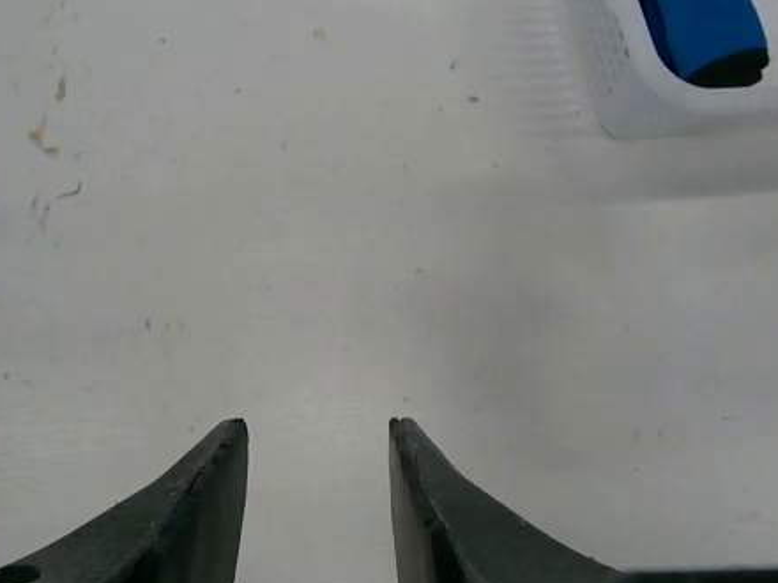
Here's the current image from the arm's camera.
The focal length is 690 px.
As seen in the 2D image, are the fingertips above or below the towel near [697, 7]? below
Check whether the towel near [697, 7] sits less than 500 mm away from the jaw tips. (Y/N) Y
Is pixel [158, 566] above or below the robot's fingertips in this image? below
